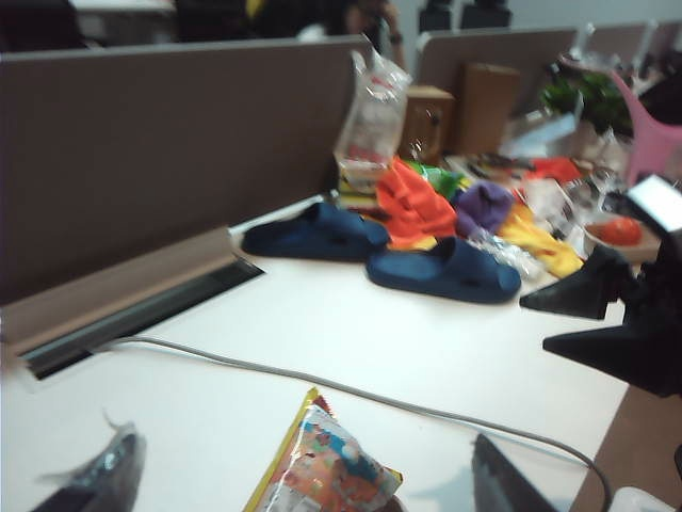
measured depth of the surface at column 504, row 363	72.6 cm
the surface at column 320, row 133 distance to camera	100.6 cm
depth of the surface at column 377, row 100	101.2 cm
the surface at column 184, row 163 depth value	77.9 cm
depth to the surface at column 17, row 286	65.7 cm
the surface at column 47, row 198 camera distance	63.8 cm
the surface at column 320, row 133 / the surface at column 256, row 197 distance	19.6 cm
